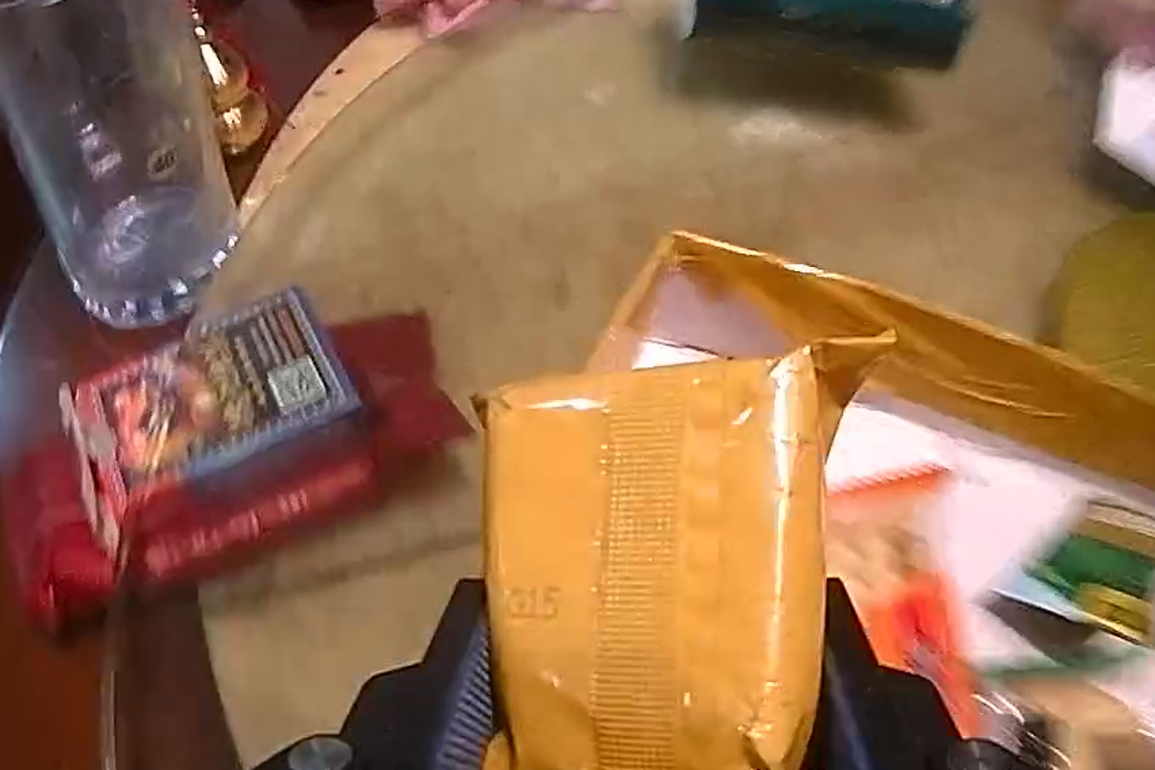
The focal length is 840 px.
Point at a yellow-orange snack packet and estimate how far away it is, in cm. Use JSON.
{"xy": [656, 555], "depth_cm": 10.2}
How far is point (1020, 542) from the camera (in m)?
0.23
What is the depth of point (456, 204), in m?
0.34
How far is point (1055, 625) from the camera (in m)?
0.20
